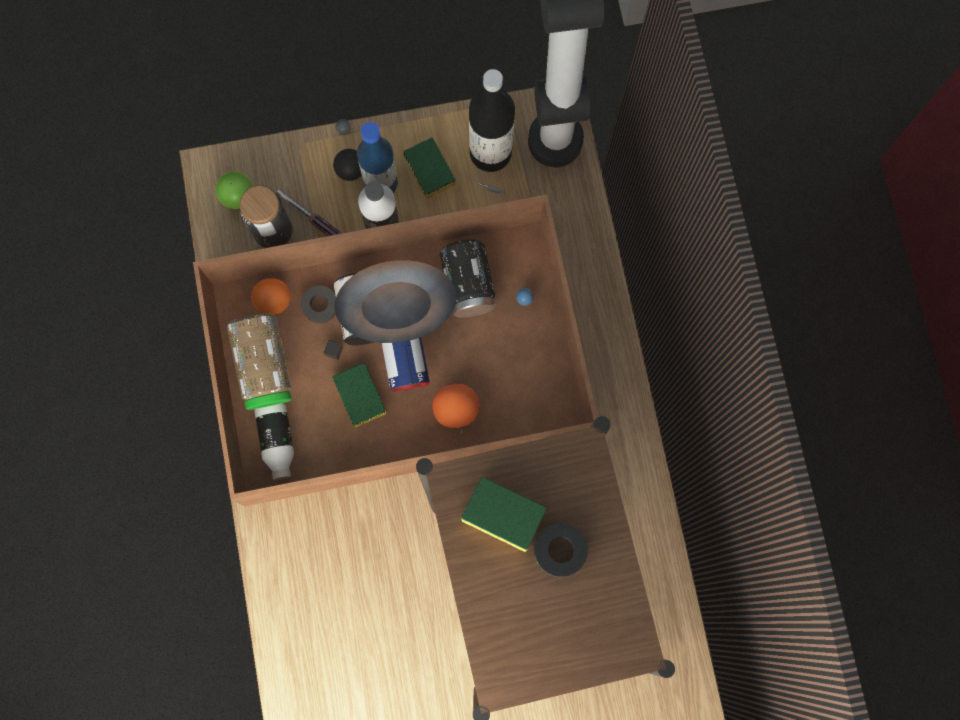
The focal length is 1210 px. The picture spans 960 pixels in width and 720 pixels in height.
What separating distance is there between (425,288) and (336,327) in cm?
19.5

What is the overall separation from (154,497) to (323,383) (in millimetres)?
935

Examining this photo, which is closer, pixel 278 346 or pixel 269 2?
pixel 278 346

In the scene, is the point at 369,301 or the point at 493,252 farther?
the point at 493,252

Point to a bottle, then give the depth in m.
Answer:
[491, 124], 1.977 m

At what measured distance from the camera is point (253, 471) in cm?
205.1

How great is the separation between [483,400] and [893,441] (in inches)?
49.33

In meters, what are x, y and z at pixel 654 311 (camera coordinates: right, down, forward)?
(0.349, -0.097, 2.428)

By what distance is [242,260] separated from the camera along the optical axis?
79.80 inches

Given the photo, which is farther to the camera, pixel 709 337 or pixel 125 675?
pixel 125 675

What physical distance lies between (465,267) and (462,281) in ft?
0.081

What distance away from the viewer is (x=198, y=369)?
2.894 meters

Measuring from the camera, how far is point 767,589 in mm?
1930

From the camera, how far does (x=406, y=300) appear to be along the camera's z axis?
199.4 cm

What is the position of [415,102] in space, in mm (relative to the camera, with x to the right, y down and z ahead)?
(-162, -646, 3042)

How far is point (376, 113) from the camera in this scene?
3.035m

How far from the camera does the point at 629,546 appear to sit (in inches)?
58.48

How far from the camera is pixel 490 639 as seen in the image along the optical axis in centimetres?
146.1
